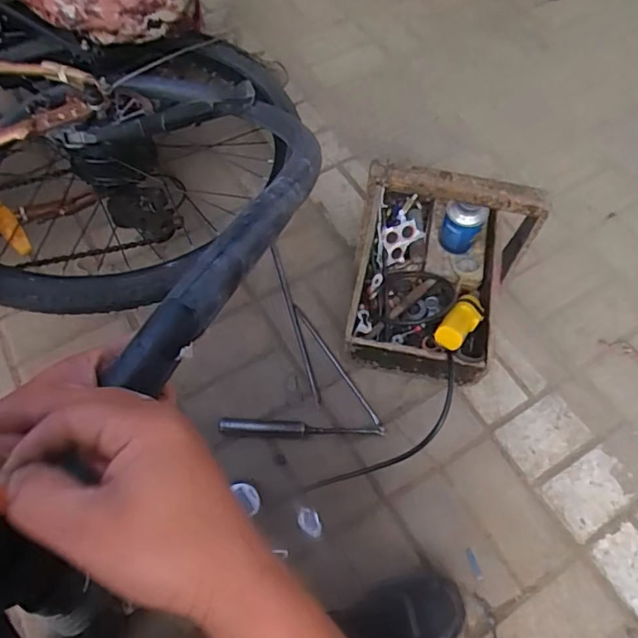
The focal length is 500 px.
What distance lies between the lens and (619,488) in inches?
29.35

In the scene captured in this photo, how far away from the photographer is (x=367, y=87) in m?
1.178

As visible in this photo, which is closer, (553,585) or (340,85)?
(553,585)

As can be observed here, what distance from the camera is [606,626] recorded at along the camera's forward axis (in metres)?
0.658

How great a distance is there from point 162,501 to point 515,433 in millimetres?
698

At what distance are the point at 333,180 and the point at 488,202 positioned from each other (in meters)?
0.453

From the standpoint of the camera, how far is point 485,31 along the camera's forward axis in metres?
1.378

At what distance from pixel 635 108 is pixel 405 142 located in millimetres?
542

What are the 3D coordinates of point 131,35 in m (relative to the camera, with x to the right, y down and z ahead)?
(-0.315, -0.475, 0.839)

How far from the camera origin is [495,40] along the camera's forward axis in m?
1.369

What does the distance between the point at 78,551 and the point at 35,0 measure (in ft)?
3.039

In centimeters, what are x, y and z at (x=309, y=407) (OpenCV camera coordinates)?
(-1.5, 14.3, 80.6)

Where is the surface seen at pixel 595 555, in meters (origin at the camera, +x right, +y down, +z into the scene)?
(0.389, 0.333, 0.702)

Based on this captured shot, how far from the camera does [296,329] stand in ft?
2.860

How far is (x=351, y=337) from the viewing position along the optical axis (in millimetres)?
758

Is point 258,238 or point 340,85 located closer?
point 258,238

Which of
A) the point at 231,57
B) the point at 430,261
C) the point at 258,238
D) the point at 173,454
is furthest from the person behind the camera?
the point at 231,57

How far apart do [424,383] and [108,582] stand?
67.4cm

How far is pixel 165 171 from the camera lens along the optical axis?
88.8cm

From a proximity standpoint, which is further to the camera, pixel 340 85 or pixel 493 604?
pixel 340 85

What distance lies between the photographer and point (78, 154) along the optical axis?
77.0 centimetres

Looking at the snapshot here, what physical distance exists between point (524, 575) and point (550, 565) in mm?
40

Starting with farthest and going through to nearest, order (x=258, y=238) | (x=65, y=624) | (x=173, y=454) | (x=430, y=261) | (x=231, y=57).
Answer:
(x=231, y=57) → (x=430, y=261) → (x=65, y=624) → (x=258, y=238) → (x=173, y=454)
